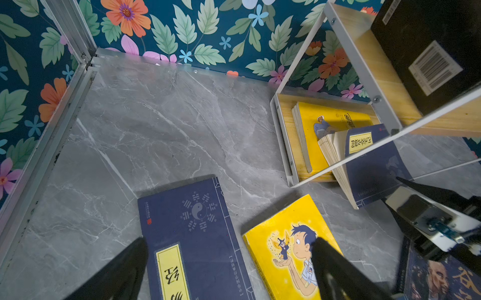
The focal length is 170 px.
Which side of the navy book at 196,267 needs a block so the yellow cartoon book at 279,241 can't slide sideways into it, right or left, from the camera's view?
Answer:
right
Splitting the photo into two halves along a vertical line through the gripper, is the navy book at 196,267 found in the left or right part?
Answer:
left
